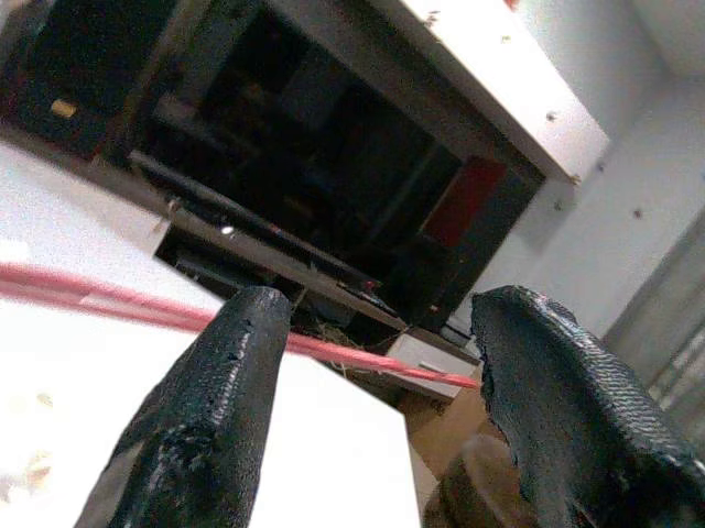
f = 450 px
The distance from the camera to the spot at pixel column 530, row 399 comes out to 3.1 inches.
Relative to the camera, the spot at pixel column 83, row 427 sits at a depth of 12.4 inches.
In camera coordinates, the spot at pixel column 24, row 228 has a depth of 21.7 inches.
As for the spot at pixel column 390, row 441 and the spot at pixel column 62, row 376, the farther away is the spot at pixel column 390, row 441.
distance from the spot at pixel column 83, row 427 to the spot at pixel column 62, row 376 is roughly 2.3 inches
Seen from the camera, the spot at pixel column 20, row 37 lies at a depth of 43.6 inches.
Along the camera's viewing axis, the spot at pixel column 10, row 450 is 10.1 inches out.
The real-world distance between the spot at pixel column 20, row 37 and the spot at pixel column 390, row 441 is approximately 51.0 inches.
